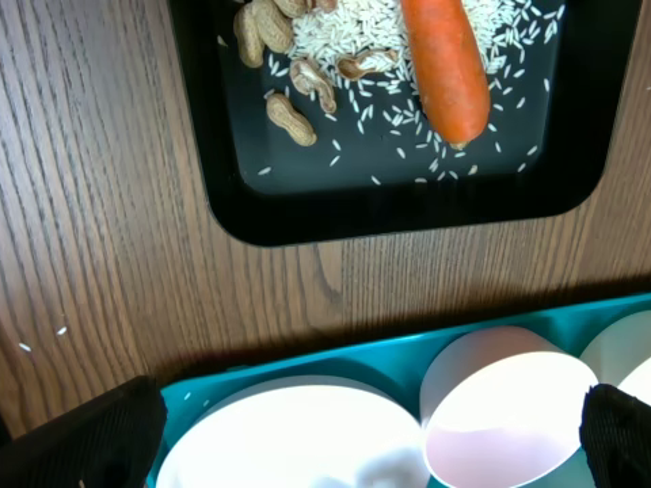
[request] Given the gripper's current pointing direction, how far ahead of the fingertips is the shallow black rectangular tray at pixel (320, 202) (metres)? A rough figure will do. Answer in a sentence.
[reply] Counting only the direction the gripper points, the shallow black rectangular tray at pixel (320, 202) is ahead of the jaw tips by 0.14 metres.
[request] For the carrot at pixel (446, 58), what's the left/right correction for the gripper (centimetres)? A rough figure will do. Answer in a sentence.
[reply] To line the gripper up with the carrot at pixel (446, 58), it needs to move 3 centimetres to the right.
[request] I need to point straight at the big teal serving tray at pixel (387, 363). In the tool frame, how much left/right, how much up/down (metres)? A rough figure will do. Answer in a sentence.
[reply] The in-plane displacement from the gripper axis to the big teal serving tray at pixel (387, 363) amounts to 0.01 metres to the right and 0.13 metres down.
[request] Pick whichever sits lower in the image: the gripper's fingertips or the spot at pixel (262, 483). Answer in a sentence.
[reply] In the image, the spot at pixel (262, 483) appears lower than the gripper's fingertips.
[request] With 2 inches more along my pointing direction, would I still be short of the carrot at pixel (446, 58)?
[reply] yes
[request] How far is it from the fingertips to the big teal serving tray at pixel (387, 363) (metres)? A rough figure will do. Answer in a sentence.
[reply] Distance from the claw tips to the big teal serving tray at pixel (387, 363) is estimated at 0.20 metres.
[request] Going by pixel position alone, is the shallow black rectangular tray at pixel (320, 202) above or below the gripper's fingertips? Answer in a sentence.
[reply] The shallow black rectangular tray at pixel (320, 202) appears above the gripper's fingertips in the photo.
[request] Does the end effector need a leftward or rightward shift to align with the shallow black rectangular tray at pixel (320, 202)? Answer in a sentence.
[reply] To line up with the shallow black rectangular tray at pixel (320, 202), the gripper must shift left.
